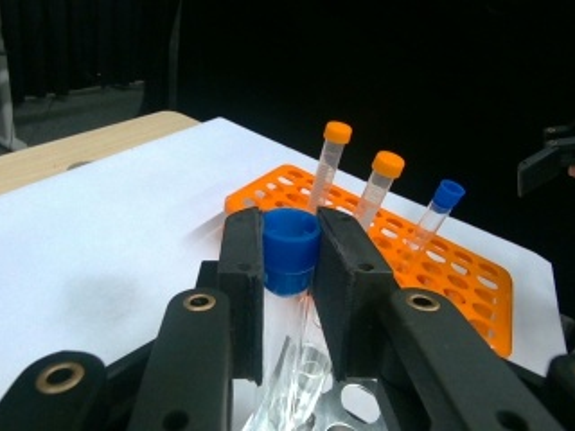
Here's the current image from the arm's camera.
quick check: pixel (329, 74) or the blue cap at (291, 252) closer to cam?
blue cap at (291, 252)
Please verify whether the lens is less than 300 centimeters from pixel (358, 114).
Yes.
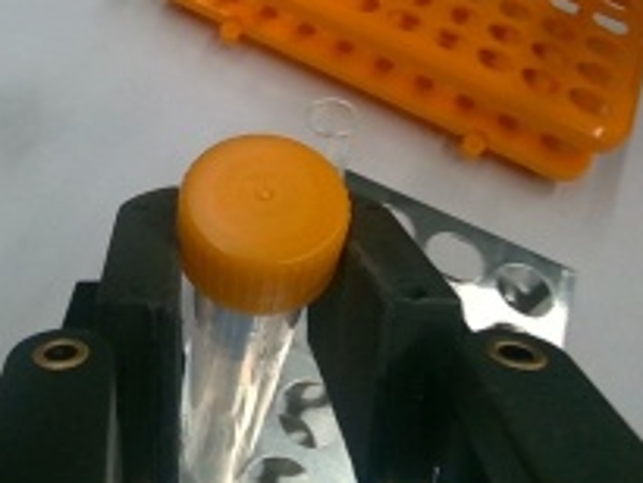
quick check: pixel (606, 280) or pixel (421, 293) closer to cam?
pixel (421, 293)
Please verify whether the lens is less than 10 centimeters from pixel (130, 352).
Yes.
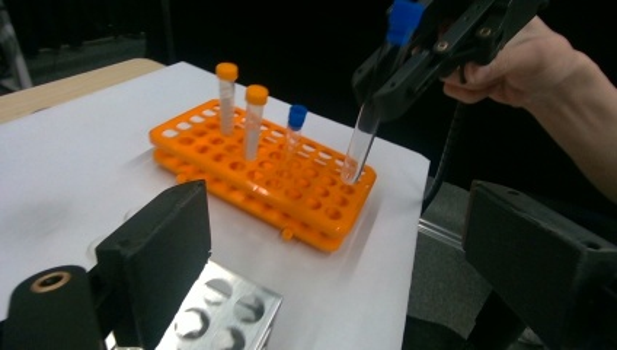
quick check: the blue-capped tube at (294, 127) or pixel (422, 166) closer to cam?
blue-capped tube at (294, 127)
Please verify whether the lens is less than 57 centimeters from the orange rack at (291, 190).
Yes.
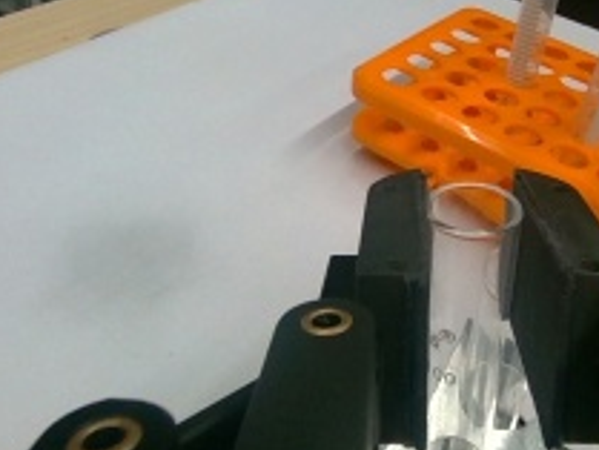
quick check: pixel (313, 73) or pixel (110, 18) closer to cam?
pixel (313, 73)
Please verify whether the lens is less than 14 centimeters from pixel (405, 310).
Yes.
